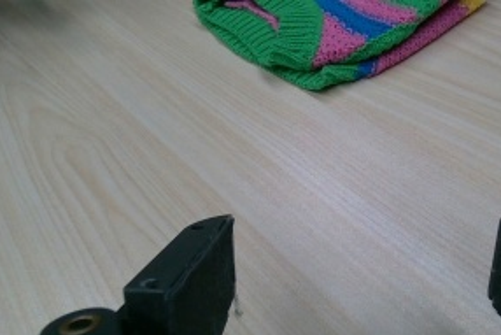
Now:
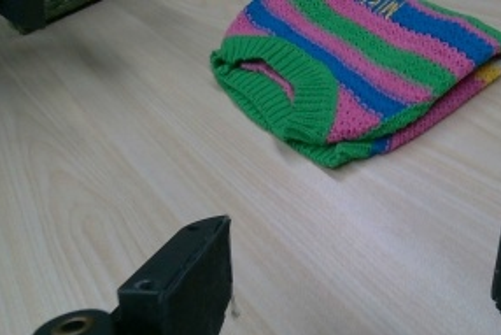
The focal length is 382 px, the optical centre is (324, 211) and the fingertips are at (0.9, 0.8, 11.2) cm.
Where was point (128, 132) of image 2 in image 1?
[111, 70]
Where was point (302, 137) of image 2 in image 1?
[288, 62]
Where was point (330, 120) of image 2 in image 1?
[315, 43]
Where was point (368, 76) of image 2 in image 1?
[353, 4]
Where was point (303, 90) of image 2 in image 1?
[289, 17]
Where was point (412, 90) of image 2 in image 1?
[397, 12]
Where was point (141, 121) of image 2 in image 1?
[123, 61]
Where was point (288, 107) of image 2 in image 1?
[273, 38]
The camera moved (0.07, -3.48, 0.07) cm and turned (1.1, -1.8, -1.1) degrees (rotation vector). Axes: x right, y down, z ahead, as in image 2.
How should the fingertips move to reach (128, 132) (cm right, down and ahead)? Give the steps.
Same point in image 1: (111, 70)
Lens distortion: small
With the camera's turn undone = (111, 70) rotated by (-1.1, 1.8, 1.1) degrees = (130, 77)
Shift in y = 77 - 132 = -55 px
Pixels from centre = 77 - 211 = -134 px
Depth = (focal length * move down - pixels from centre * move ahead) / shift = (382 * (-3.48) - (-134) * 0.07) / (-55) = (-1329.36 - (-9.38)) / (-55) = -1319.98 / (-55) = 24.0 cm
Right of the camera = (x - centre x) * depth / focal length = (128 - 324) * 24.0 / 382 = -12.3 cm
Down from the camera = (y - centre y) * depth / focal length = (132 - 211) * 24.0 / 382 = -5.0 cm
Offset = (right, down, depth) - fingertips = (-12.3, -5.0, 24.0) - (0.9, 0.8, 11.2) = (-13.2, -5.8, 12.8) cm
Would the fingertips close on that exact spot? no
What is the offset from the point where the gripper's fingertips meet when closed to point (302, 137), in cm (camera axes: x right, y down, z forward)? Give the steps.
Same point in image 1: (288, 62)
Lens distortion: small
With the camera's turn undone = (288, 62) rotated by (-1.1, 1.8, 1.1) degrees = (303, 70)
Shift in y = 70 - 137 = -67 px
Pixels from centre = 70 - 211 = -141 px
Depth = (focal length * move down - pixels from centre * move ahead) / shift = (382 * (-3.48) - (-141) * 0.07) / (-67) = (-1329.36 - (-9.87)) / (-67) = -1319.49 / (-67) = 19.7 cm
Right of the camera = (x - centre x) * depth / focal length = (302 - 324) * 19.7 / 382 = -1.1 cm
Down from the camera = (y - centre y) * depth / focal length = (137 - 211) * 19.7 / 382 = -3.8 cm
Offset = (right, down, depth) - fingertips = (-1.1, -3.8, 19.7) - (0.9, 0.8, 11.2) = (-2.0, -4.6, 8.5) cm
Would the fingertips close on that exact spot? no
